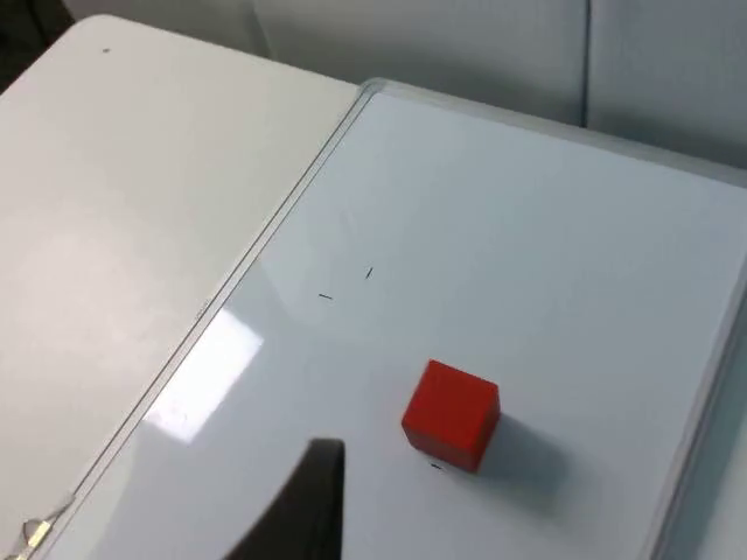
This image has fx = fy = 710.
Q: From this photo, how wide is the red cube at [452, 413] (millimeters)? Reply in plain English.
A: The red cube at [452, 413]: about 57 millimetres.
